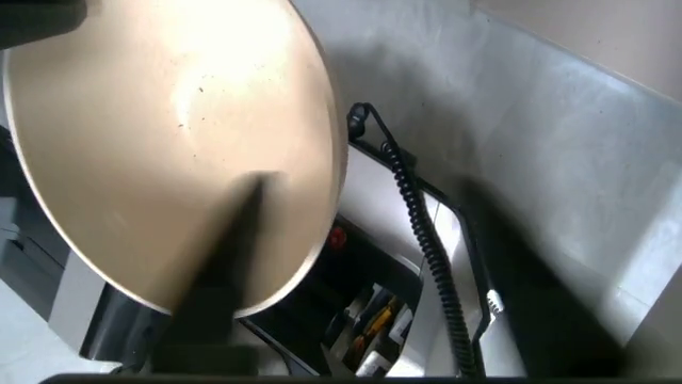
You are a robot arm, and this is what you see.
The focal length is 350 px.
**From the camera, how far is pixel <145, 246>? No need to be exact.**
15 cm

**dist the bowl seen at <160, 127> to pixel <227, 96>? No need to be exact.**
4 cm

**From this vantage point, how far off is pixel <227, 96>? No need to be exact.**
15 cm

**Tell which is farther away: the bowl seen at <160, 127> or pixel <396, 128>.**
pixel <396, 128>

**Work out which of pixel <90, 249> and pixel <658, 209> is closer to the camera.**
pixel <90, 249>

